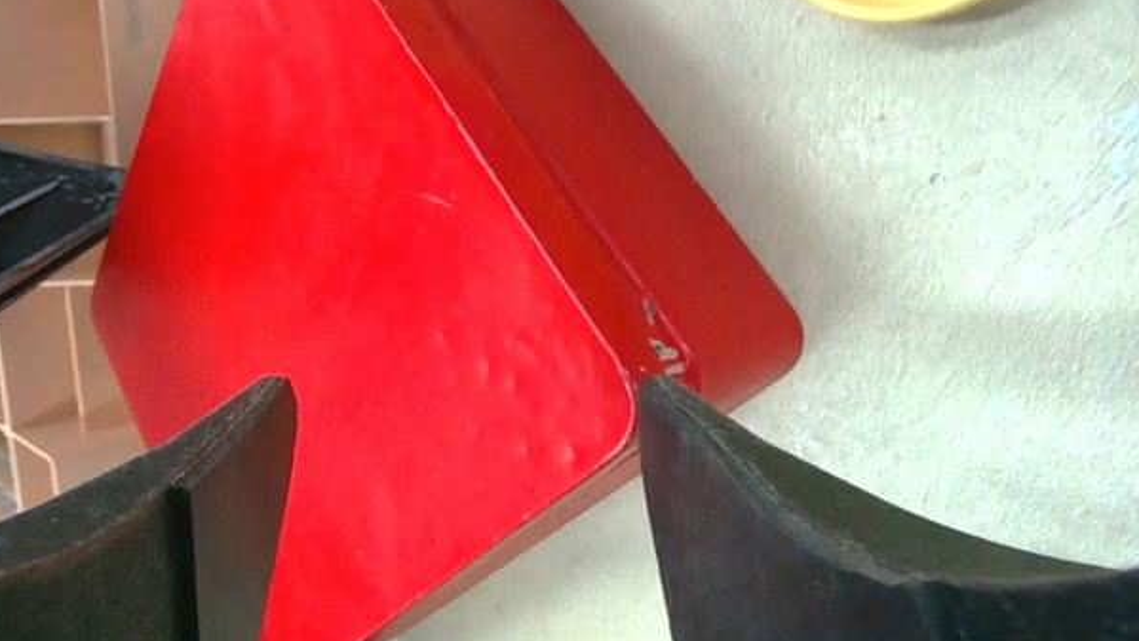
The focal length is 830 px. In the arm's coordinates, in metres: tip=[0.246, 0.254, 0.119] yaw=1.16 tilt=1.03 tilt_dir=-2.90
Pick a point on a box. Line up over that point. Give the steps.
Box: pixel (375, 217)
Where the gripper would land: (581, 364)
Offset right in the picture ≈ -0.065 m
Offset up in the picture ≈ 0.029 m
Picture right, in the arm's axes = (cos(yaw), sin(yaw)) = (cos(1.16), sin(1.16)) = (0.399, 0.917)
Picture up, in the arm's axes = (-sin(yaw), cos(yaw)) = (-0.917, 0.399)
Move = offset right · picture right + offset up · picture up = -0.065 · (0.399, 0.917) + 0.029 · (-0.917, 0.399) = (-0.053, -0.048) m
Target = tip + move = (0.246, 0.254) + (-0.053, -0.048) = (0.193, 0.206) m
Length of the move = √((-0.053)² + (-0.048)²) = 0.072 m
Already lined up (within 0.02 m)? 0.072 ≥ 0.02, so no
